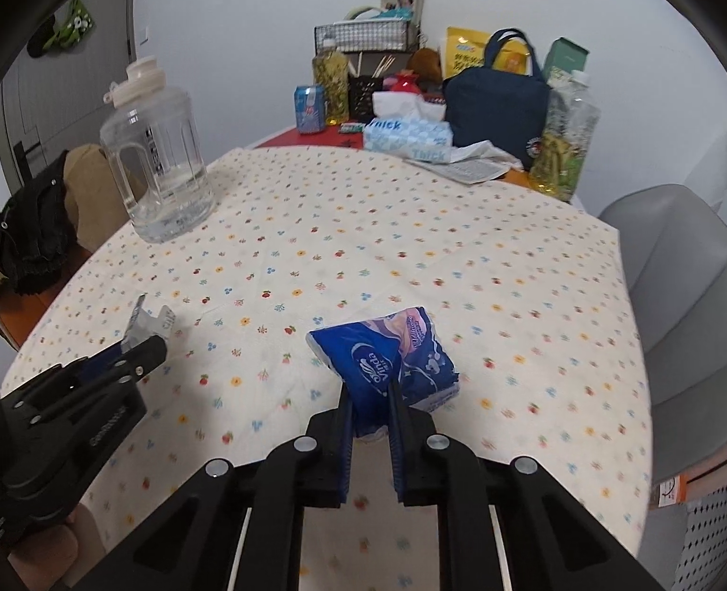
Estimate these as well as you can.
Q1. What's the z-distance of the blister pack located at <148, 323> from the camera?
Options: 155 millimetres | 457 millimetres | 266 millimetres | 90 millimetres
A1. 155 millimetres

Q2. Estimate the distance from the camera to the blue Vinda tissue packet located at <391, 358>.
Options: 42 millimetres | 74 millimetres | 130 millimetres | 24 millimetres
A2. 130 millimetres

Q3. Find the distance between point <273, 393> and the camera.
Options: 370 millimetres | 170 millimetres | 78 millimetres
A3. 170 millimetres

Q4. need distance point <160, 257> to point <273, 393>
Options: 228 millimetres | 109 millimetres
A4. 228 millimetres

